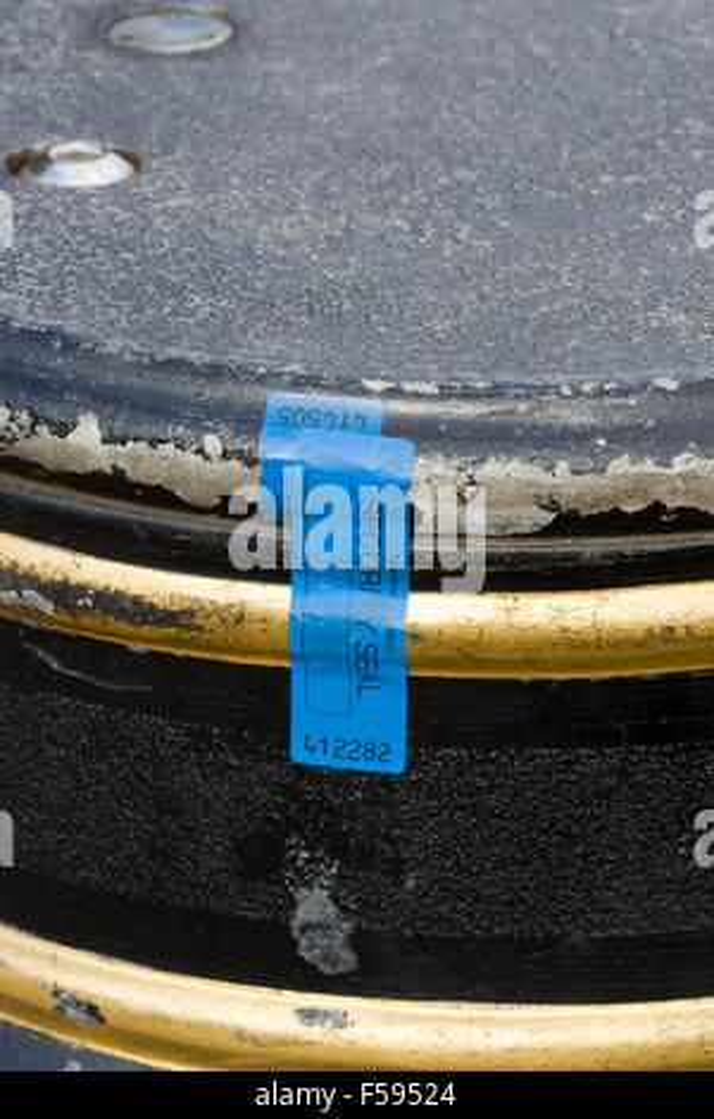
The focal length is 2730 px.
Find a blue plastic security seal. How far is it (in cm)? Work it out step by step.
Position in the image: (343, 579)
Edges: (329, 398), (362, 770)
Size in the image = sqrt((362 - 329)**2 + (770 - 398)**2) = 373 px
Real size ~ 7.5 cm
Distance from the camera = focal length * real size / size in the image = 2730 * 7.5 / 373 = 54.9 cm
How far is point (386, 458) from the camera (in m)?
0.54
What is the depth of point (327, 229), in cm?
60.1
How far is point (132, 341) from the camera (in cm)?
56.0
